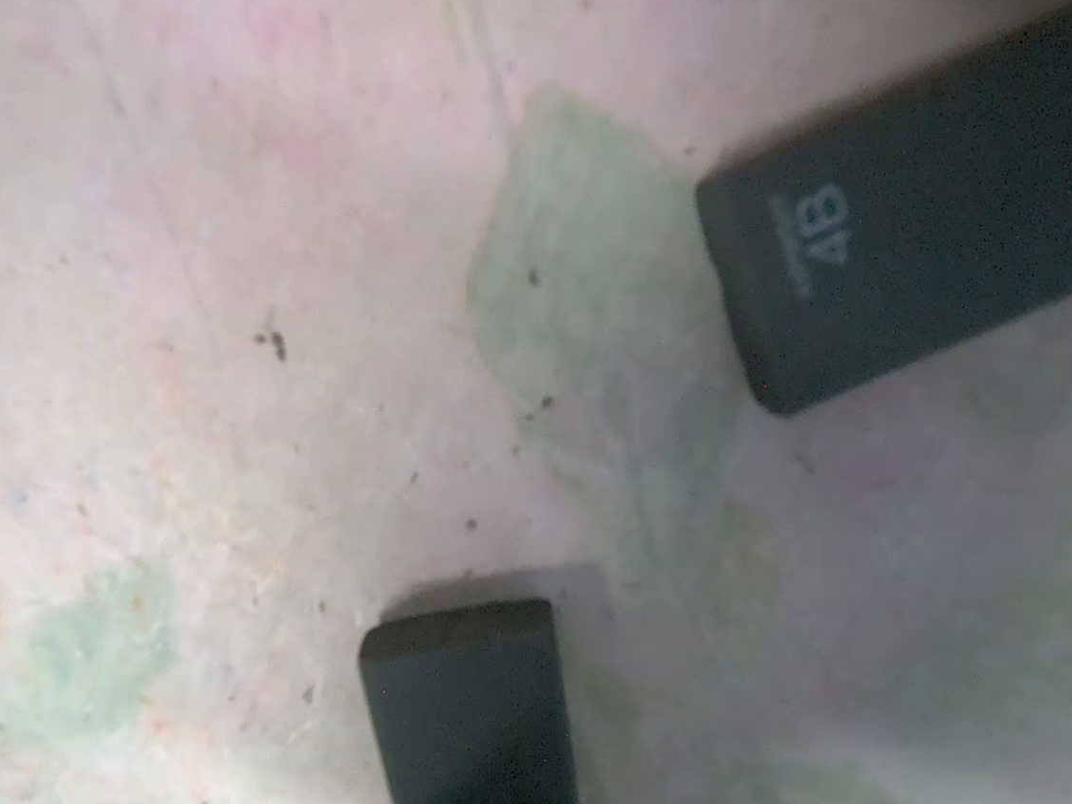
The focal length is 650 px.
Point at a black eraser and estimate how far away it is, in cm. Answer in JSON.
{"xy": [1017, 175], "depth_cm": 6.3}
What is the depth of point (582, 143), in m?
0.07
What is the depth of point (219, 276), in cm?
7.5
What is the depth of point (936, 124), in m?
0.06
